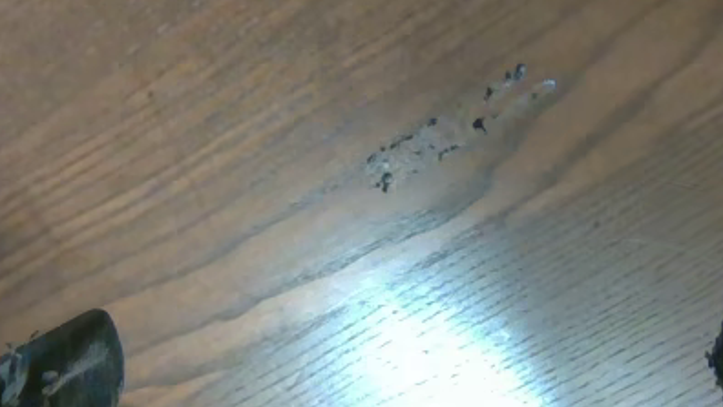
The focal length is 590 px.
Input: How far is pixel 236,145 from where the picture was taken (centimetres)? Round it.
Output: From where the picture was taken, pixel 236,145 is about 24cm away.
Input: What's the range from the camera to pixel 351,208 (centimetres)? Round it.
Output: Pixel 351,208 appears at a camera distance of 24cm.
Input: Give an estimate of the distance between pixel 48,143 and pixel 597,170. Give it in centimetres. Round it.
Output: The estimated distance from pixel 597,170 to pixel 48,143 is 22cm.
Input: How far does pixel 607,229 lie from the point of view of this shot (centimetres)? Round it.
Output: From the viewpoint of this photo, pixel 607,229 is 24cm away.
Input: What's the spatial distance between pixel 236,145 and pixel 35,168 (centimetres)? Round it.
Output: From pixel 236,145 to pixel 35,168 it is 8cm.
Input: From this vantage point, how far off is pixel 35,168 (centimetres)? Round it.
Output: Pixel 35,168 has a depth from the camera of 25cm.
Input: Give me the depth of pixel 48,143. Give it in centimetres. Round it.
Output: The depth of pixel 48,143 is 25cm.
